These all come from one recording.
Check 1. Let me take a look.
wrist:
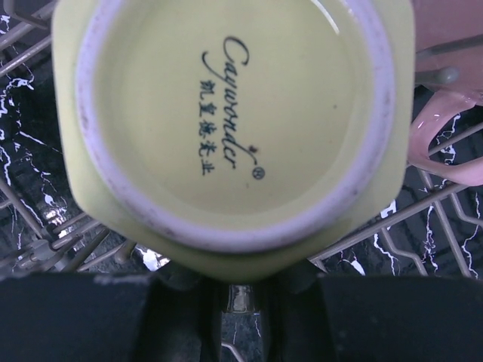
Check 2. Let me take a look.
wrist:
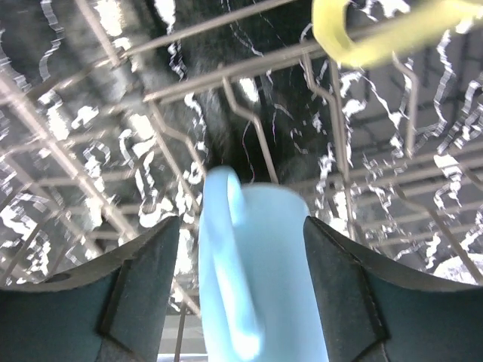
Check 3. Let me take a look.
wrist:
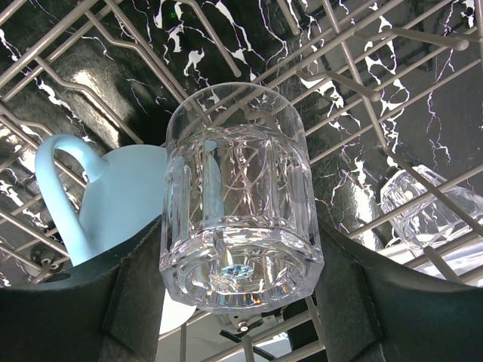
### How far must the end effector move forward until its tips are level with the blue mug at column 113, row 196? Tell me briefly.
2.3 centimetres in the pointing direction.

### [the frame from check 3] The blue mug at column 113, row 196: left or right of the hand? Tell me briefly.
My answer: left.

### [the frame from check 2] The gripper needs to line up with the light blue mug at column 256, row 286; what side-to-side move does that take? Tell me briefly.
Should be 0.8 centimetres right.

